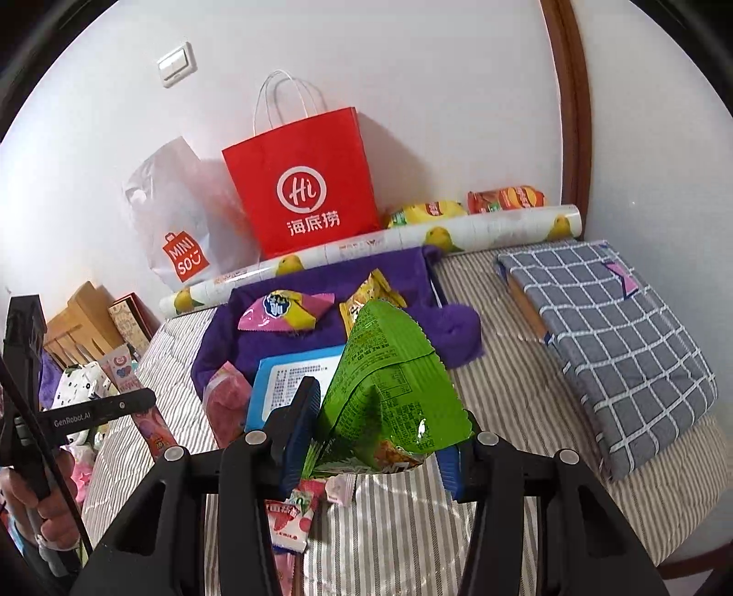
how far away is the green snack bag at <390, 381> from the camera in this shot
(Unit: millimetres) Roughly is fine. Format: JSON
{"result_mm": 82}
how far away is the grey checked cushion at <614, 339> from the camera in this shot
(Unit: millimetres) Roughly is fine. Format: JSON
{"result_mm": 231}
how far away is point <274, 376> from the camera in this shot
(Unit: millimetres) Roughly is fine. Format: JSON
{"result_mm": 255}
how far away is point <422, 144> from the camera in this shot
(Unit: millimetres) Roughly is fine. Format: JSON
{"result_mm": 482}
how far away is point <401, 395> from the camera in this shot
(Unit: millimetres) Roughly is fine. Format: JSON
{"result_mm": 78}
how far away is point <468, 485> from the camera in this shot
(Unit: millimetres) Roughly is fine. Format: JSON
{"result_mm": 62}
Who's farther from the camera here, point <277, 116> or point <130, 344>? Format: JSON
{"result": "point <130, 344>"}
Could you estimate how far point <333, 88> is from the camera? (Unit: millimetres) Roughly is fine. Format: JSON
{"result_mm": 399}
